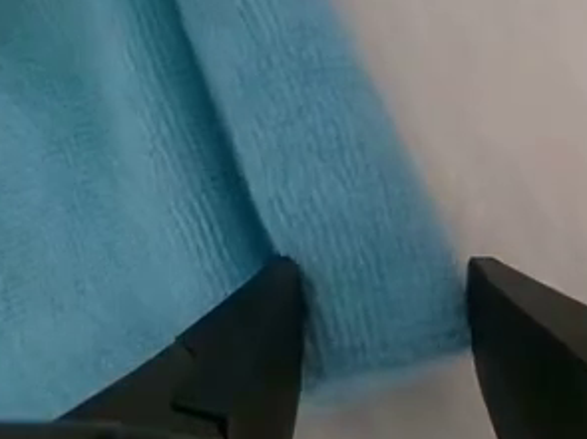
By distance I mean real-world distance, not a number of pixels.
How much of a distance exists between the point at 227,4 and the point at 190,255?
0.050 metres

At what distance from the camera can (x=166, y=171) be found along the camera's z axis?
13.0 centimetres

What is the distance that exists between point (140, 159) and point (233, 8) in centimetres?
3.6

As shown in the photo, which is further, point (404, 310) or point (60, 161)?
point (60, 161)

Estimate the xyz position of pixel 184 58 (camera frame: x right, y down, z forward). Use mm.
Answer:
(-22, -33, 133)

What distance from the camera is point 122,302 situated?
13.4 centimetres

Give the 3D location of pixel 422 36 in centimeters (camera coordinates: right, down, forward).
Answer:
(2.7, -3.9, 13.3)

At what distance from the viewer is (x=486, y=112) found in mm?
128

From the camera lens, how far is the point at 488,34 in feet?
0.427

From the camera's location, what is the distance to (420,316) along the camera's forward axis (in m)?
0.114

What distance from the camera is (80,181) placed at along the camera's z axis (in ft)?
0.459

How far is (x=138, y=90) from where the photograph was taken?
5.24 inches

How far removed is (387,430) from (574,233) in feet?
0.168

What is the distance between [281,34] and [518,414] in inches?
3.19

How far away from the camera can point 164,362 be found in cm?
6.9

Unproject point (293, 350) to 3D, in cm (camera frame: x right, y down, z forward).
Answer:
(0.0, 1.7, 8.8)

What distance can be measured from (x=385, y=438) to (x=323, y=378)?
0.72 inches

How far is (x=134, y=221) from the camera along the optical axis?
13.4 centimetres

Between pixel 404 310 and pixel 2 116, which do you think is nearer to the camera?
pixel 404 310
